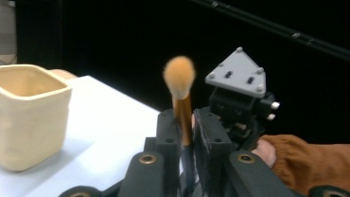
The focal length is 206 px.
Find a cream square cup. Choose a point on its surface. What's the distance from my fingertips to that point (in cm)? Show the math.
Where the fingertips would meet: pixel (183, 127), depth ≈ 11.4 cm
Cream square cup: pixel (16, 115), depth ≈ 21.8 cm
Forward = object depth − fingertip depth = 21.8 − 11.4 = 10.4 cm
Right of the fingertips ≈ -16.9 cm
Down from the fingertips ≈ -0.5 cm
Distance = √(forward² + right² + down²) = √(10.4² + (-16.9)² + (-0.5)²) = 19.8 cm
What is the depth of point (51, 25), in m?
1.232
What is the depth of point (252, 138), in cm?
21.3
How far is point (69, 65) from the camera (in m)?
1.372
